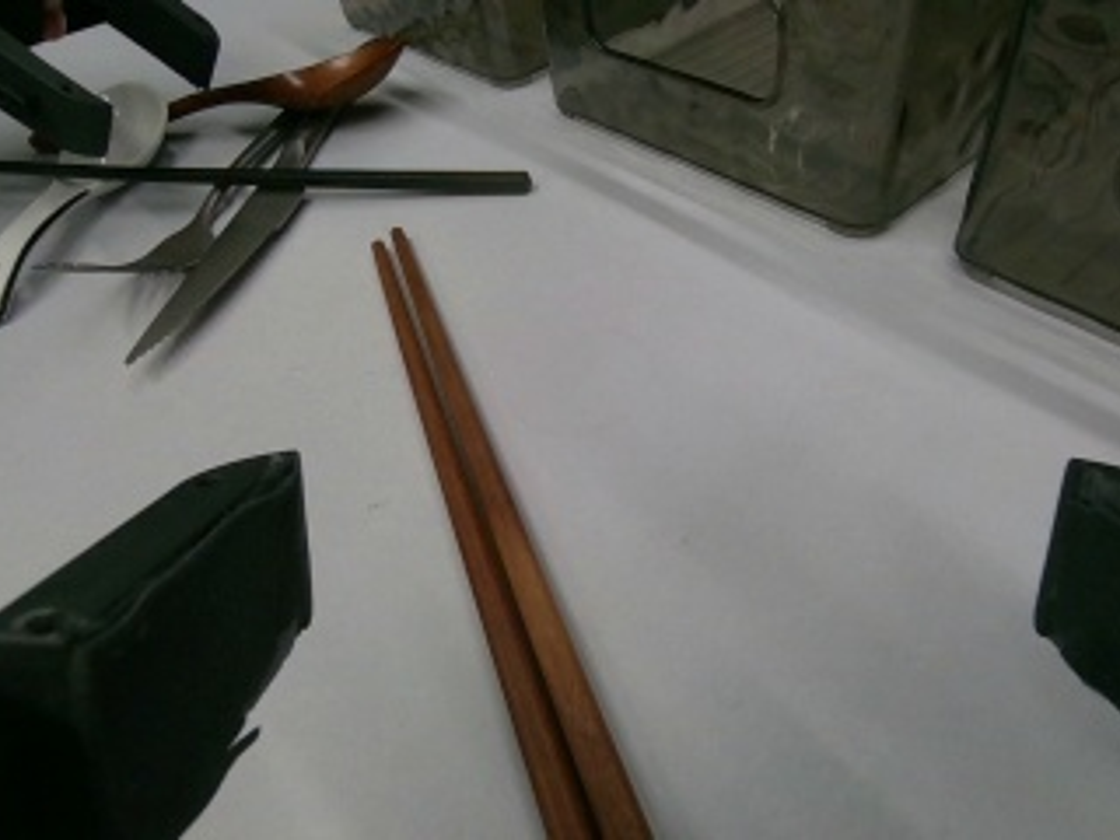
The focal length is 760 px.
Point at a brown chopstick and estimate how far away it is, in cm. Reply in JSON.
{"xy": [477, 498], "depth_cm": 17.5}
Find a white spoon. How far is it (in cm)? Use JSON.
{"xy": [138, 110], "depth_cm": 31.6}
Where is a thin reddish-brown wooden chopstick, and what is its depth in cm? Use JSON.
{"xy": [593, 743], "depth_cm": 13.1}
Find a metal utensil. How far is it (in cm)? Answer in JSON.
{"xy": [176, 253], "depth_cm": 26.2}
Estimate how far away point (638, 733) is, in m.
0.134
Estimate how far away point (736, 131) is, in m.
0.233
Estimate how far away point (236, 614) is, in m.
0.072
